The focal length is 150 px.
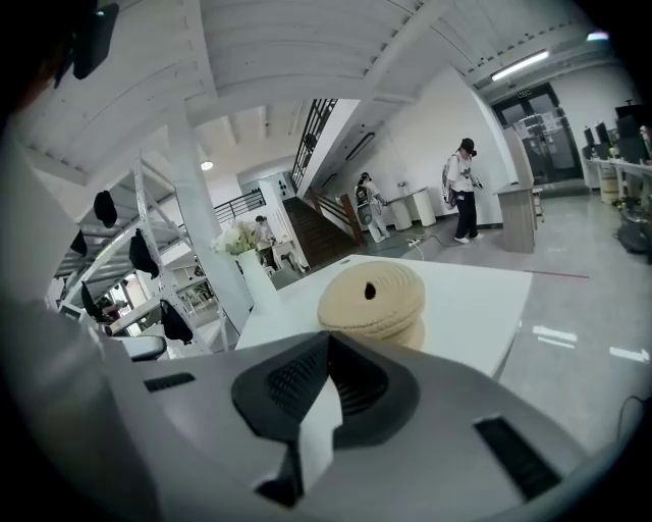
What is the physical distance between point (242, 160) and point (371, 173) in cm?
532.6

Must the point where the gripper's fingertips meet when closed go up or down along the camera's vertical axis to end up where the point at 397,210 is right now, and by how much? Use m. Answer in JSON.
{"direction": "up", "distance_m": 1.075}

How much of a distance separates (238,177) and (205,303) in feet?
16.72

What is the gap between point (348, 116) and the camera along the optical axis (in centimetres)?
208.9

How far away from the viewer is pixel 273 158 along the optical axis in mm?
5662

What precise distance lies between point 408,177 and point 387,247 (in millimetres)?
1682

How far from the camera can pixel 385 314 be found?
6.77 inches

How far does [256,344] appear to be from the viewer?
0.35 m

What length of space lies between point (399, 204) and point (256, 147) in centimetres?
619.4

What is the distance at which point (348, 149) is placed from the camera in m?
3.64

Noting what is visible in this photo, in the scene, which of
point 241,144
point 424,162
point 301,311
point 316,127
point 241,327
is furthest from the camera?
point 241,144

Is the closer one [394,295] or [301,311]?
[394,295]

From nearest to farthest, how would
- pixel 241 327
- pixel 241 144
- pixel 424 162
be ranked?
pixel 241 327 → pixel 424 162 → pixel 241 144

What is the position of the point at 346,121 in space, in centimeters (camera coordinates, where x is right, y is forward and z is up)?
(28.3, 221.1, 239.4)

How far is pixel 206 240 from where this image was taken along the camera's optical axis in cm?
102.3

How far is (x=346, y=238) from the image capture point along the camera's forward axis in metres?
3.99

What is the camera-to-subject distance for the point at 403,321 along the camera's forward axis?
160mm

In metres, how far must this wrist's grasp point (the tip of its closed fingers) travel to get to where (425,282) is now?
0.32

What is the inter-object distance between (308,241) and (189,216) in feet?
8.58

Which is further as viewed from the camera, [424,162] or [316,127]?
[316,127]

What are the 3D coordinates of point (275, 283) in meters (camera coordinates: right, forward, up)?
(-0.497, 1.325, -0.245)

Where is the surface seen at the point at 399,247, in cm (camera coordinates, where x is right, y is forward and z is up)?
(114.6, 243.1, 15.6)

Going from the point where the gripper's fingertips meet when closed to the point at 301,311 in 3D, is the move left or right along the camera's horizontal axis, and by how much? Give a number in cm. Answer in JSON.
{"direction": "left", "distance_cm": 8.5}

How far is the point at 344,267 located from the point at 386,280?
0.48 meters

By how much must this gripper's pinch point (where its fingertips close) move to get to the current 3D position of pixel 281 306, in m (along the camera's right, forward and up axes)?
(-0.177, 0.440, -0.133)

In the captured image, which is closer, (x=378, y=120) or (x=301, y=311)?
(x=301, y=311)

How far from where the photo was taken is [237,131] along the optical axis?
4.56 meters
